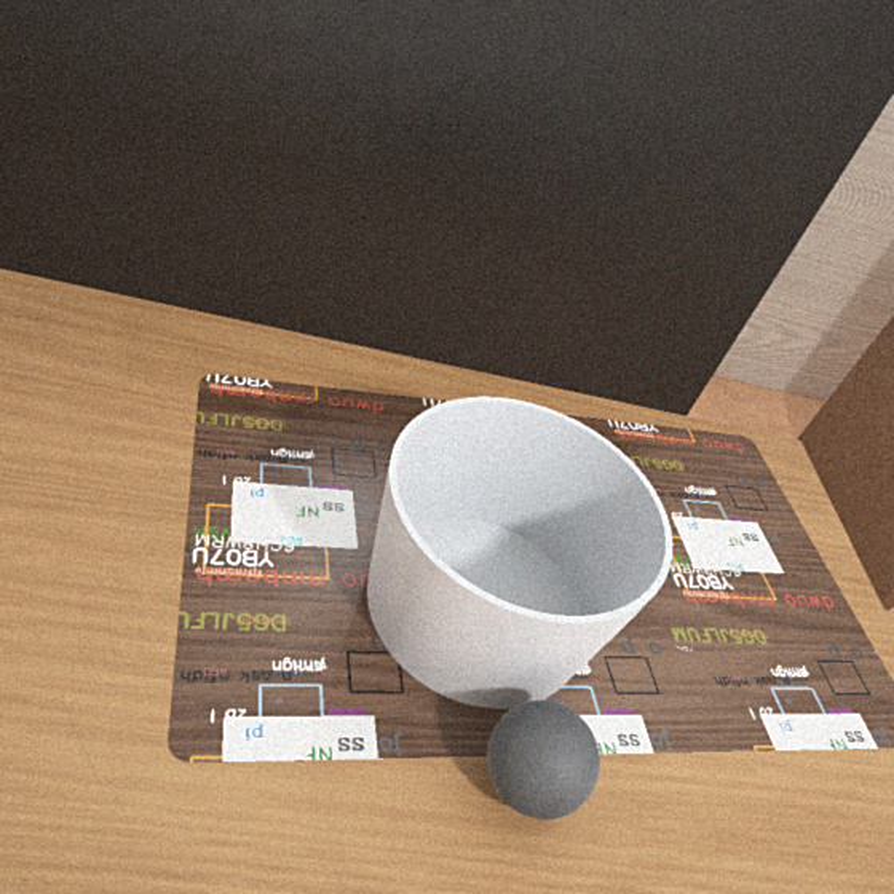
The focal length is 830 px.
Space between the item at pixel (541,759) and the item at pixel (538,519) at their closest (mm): 13
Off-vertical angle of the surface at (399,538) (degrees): 5
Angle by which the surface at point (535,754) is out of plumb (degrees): 53
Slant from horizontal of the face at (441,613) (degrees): 84
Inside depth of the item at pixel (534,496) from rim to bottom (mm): 113
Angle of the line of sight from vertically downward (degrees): 49
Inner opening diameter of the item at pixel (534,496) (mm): 180
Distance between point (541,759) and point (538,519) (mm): 219
